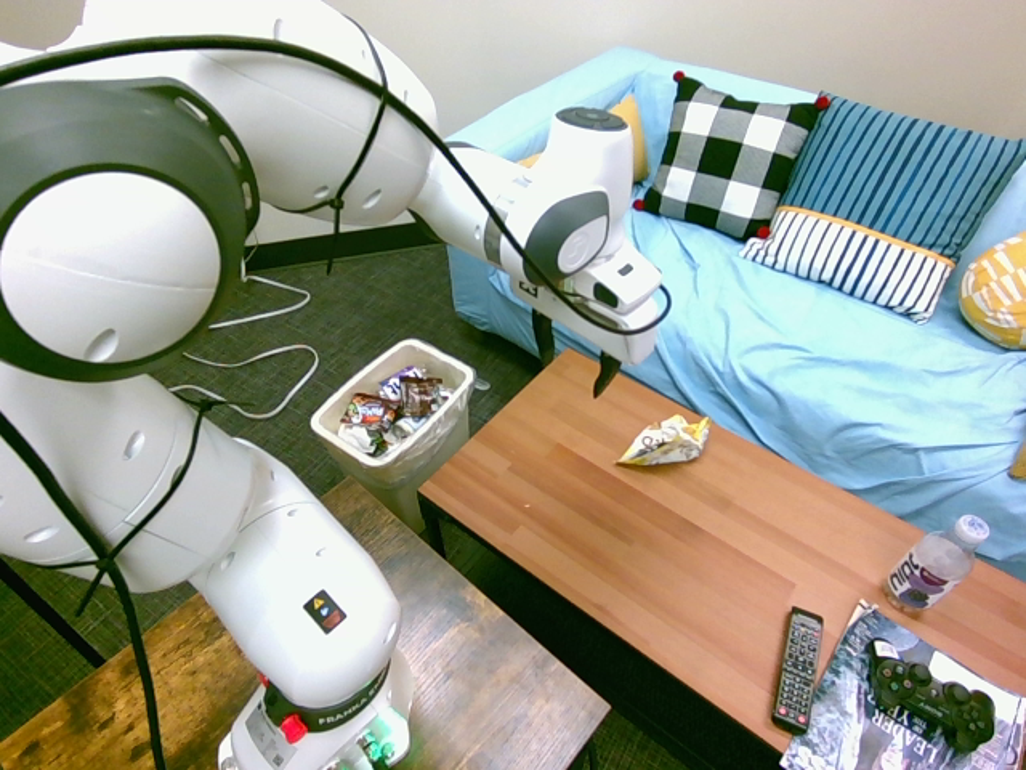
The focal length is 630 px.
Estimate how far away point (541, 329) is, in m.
0.815
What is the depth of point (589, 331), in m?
0.735
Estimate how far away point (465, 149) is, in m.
0.604
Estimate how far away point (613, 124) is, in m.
0.573
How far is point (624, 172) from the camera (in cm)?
59.9
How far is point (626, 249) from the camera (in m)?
0.681
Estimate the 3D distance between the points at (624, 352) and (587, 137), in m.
0.243
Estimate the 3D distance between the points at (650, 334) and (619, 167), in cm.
19.0
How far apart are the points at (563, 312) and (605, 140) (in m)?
0.228
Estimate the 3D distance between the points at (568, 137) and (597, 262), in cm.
13.6
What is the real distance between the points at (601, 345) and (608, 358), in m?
0.018
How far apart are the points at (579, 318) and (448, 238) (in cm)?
19.4
